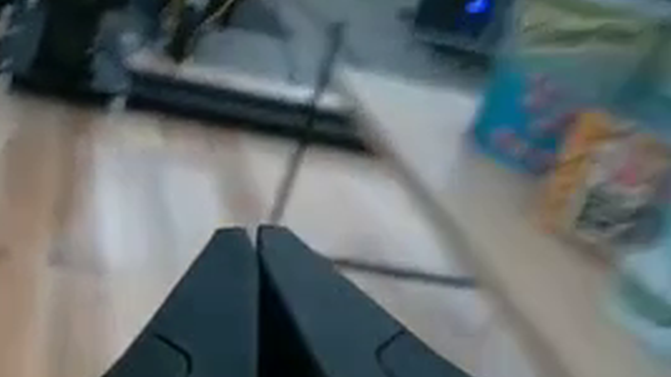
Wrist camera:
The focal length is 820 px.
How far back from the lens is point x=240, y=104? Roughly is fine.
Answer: 0.84 m.
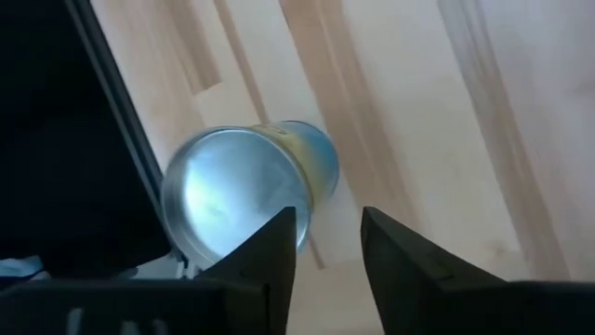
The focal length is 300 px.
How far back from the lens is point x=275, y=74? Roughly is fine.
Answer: 0.21 m.
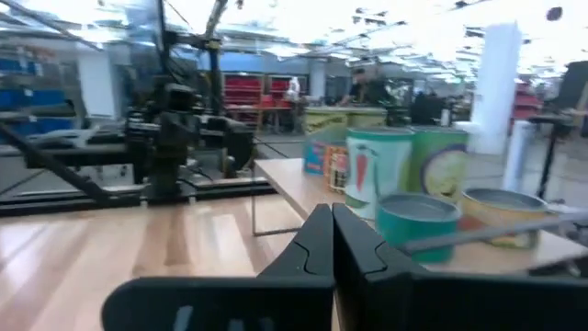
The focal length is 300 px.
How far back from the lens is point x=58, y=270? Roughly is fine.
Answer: 0.45 m.
